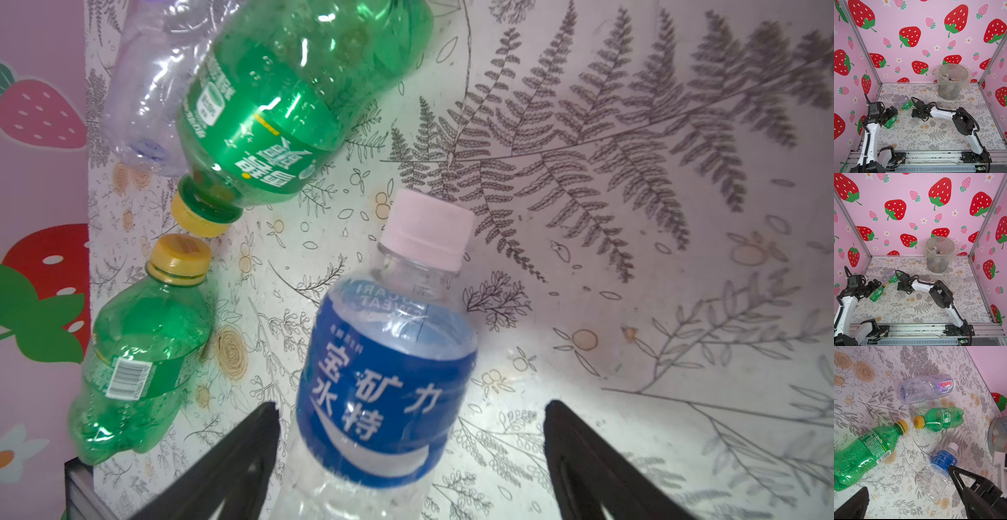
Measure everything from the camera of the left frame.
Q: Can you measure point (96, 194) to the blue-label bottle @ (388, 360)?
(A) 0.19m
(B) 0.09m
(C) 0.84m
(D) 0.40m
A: D
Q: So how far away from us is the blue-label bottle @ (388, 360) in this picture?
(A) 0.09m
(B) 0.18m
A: A
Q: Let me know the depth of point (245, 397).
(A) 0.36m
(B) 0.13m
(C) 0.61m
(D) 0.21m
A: D
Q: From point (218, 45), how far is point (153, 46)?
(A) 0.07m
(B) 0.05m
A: A
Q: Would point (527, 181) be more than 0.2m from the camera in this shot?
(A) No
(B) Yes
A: A
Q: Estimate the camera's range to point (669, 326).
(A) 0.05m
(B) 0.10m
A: B
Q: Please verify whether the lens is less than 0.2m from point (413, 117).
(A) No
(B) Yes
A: B
